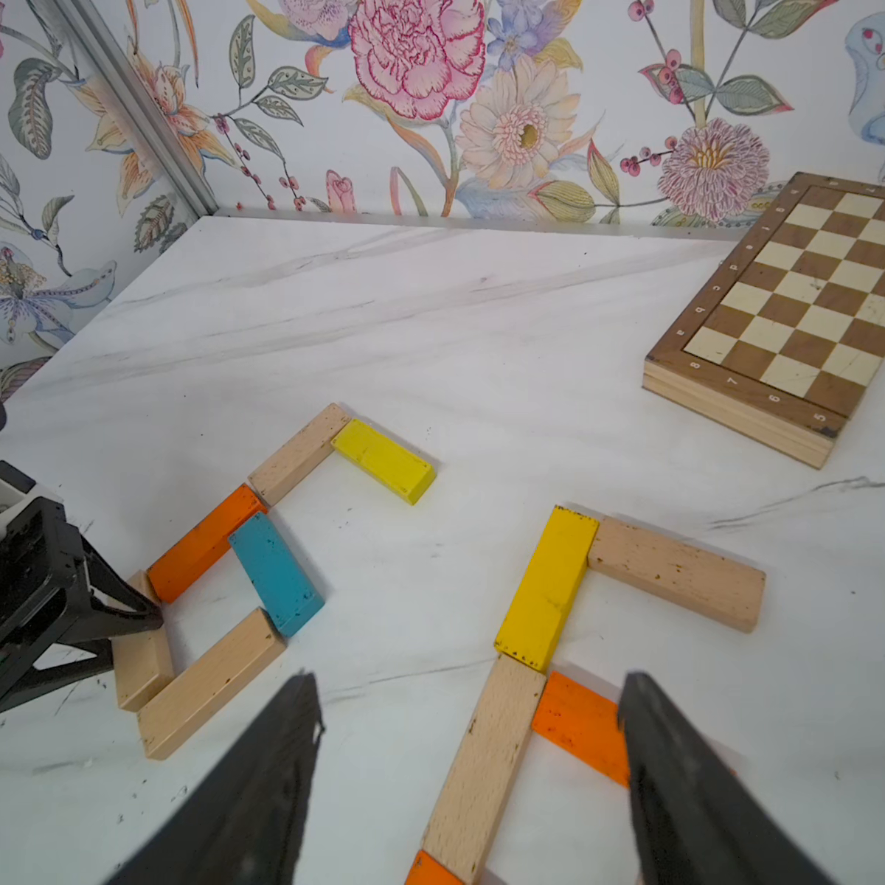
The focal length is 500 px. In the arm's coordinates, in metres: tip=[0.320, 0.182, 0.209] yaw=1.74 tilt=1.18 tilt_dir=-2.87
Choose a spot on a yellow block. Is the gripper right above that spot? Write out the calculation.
Yellow block: pixel (542, 603)
Going straight down, the gripper lands at: (559, 811)
Gap right in the picture ≈ 0.001 m
Gap up in the picture ≈ 0.089 m
Picture right, in the arm's axes = (cos(yaw), sin(yaw)) = (cos(1.74), sin(1.74)) = (-0.168, 0.986)
Picture up, in the arm's axes = (-sin(yaw), cos(yaw)) = (-0.986, -0.168)
Move = gap right * picture right + gap up * picture up = 0.001 * (-0.168, 0.986) + 0.089 * (-0.986, -0.168) = (-0.088, -0.014) m
Target = tip + move = (0.320, 0.182) + (-0.088, -0.014) = (0.232, 0.168) m
Distance to move = sqrt((-0.088)^2 + (-0.014)^2) = 0.089 m
Lined up (within 0.02 m)? 0.089 >= 0.02, so no
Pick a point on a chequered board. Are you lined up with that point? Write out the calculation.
Chequered board: pixel (802, 308)
Going straight down, the gripper lands at: (559, 811)
Gap right in the picture ≈ 0.200 m
Gap up in the picture ≈ 0.259 m
Picture right, in the arm's axes = (cos(yaw), sin(yaw)) = (cos(1.74), sin(1.74)) = (-0.168, 0.986)
Picture up, in the arm's axes = (-sin(yaw), cos(yaw)) = (-0.986, -0.168)
Move = gap right * picture right + gap up * picture up = 0.200 * (-0.168, 0.986) + 0.259 * (-0.986, -0.168) = (-0.289, 0.154) m
Target = tip + move = (0.320, 0.182) + (-0.289, 0.154) = (0.031, 0.336) m
Distance to move = sqrt((-0.289)^2 + 0.154^2) = 0.327 m
Lined up (within 0.02 m)? 0.327 >= 0.02, so no
